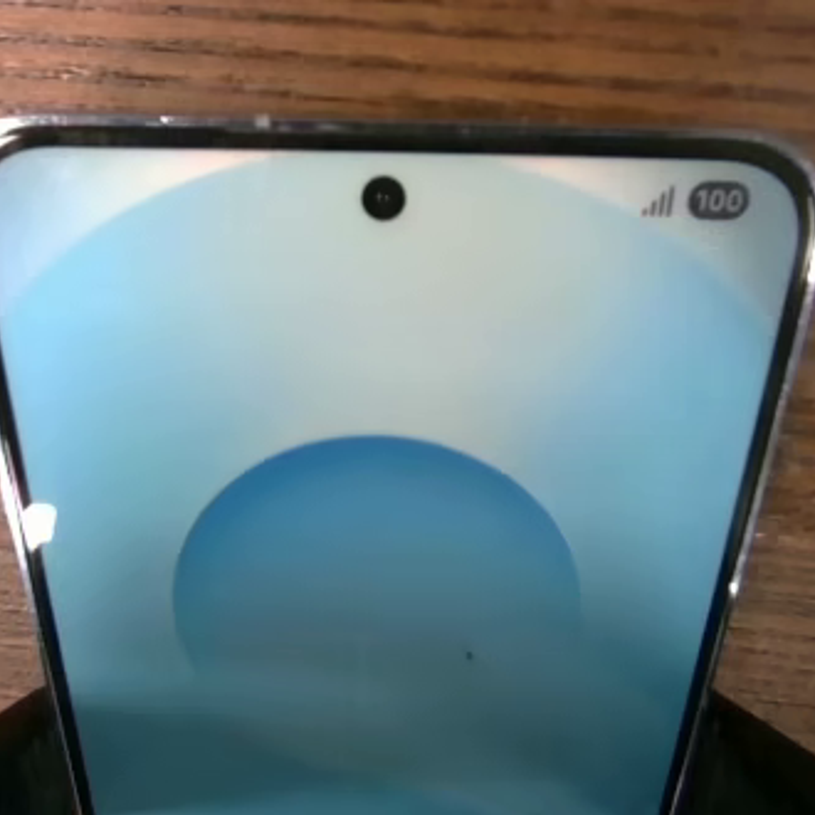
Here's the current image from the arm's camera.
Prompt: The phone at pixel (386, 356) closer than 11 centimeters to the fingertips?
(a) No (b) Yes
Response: (b)

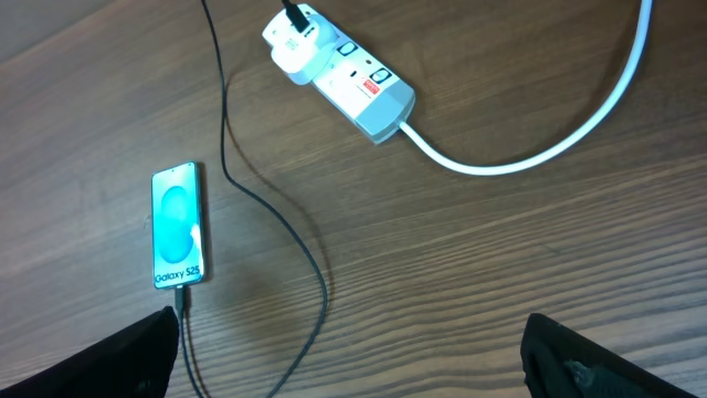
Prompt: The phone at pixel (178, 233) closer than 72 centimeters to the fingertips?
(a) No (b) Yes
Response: (b)

